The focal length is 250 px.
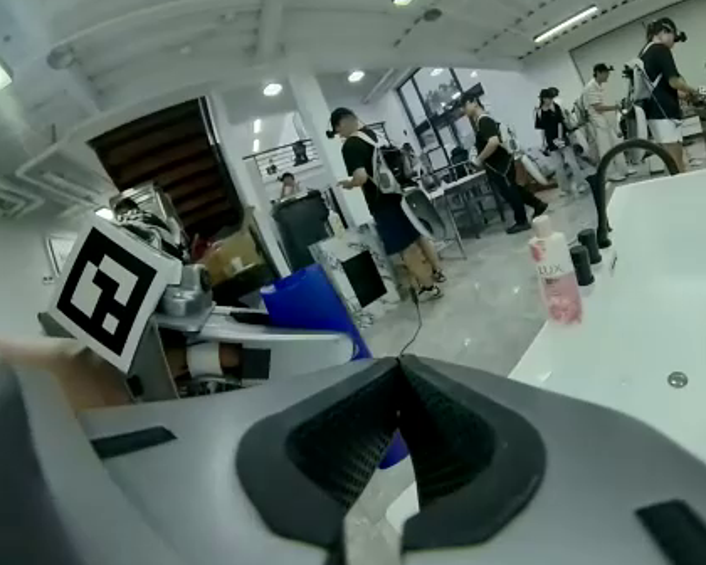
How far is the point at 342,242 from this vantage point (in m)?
2.043

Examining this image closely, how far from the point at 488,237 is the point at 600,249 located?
2463 mm

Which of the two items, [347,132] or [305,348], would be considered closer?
[305,348]

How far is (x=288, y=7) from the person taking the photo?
1.468m

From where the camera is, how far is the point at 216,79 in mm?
1846

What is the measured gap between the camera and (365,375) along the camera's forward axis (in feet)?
0.289

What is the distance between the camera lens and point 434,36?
2.365 m

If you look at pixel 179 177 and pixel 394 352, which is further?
pixel 179 177

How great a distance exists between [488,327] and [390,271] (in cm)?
103.3

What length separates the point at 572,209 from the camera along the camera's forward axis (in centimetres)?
210.4

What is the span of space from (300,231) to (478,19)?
3.775 metres

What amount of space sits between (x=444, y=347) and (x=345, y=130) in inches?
65.20

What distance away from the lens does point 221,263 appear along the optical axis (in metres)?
2.055

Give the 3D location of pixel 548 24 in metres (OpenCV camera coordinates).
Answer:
(3.063, -4.129, 2.000)

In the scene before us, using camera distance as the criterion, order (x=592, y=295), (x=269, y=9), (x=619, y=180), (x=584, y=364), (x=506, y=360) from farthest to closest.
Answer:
(x=619, y=180), (x=269, y=9), (x=506, y=360), (x=592, y=295), (x=584, y=364)

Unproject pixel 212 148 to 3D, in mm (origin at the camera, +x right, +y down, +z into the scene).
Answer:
(-1765, -1520, 2693)

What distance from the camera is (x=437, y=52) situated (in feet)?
8.961

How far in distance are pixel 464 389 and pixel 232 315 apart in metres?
0.169

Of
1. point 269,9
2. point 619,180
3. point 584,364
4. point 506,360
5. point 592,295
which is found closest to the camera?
point 584,364

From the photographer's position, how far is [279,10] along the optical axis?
1322mm

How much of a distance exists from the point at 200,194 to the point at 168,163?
59.8cm

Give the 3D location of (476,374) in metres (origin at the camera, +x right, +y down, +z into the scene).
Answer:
(0.041, 0.033, 0.081)

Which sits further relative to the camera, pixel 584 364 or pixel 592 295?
pixel 592 295
